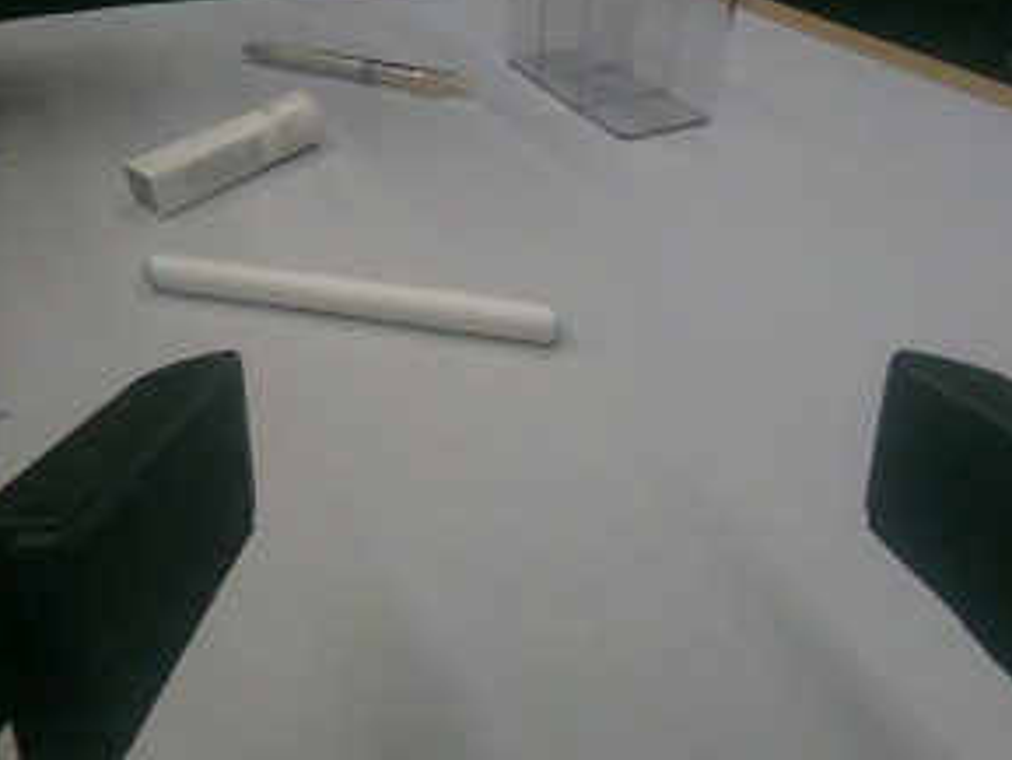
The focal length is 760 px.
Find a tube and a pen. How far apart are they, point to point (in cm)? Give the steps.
Tube: at (222, 148), depth ≈ 31.9 cm
Pen: at (355, 64), depth ≈ 42.9 cm
Difference across the image ≈ 8.4 cm
Depth difference = 42.9 − 31.9 = 11.0 cm
Distance = √(difference across the image² + depth difference²) = √(8.4² + 11.0²) = 13.8 cm
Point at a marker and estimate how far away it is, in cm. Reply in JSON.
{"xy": [351, 299], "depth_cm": 25.4}
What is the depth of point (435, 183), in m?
0.338
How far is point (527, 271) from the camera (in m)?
0.285
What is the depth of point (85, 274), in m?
0.276
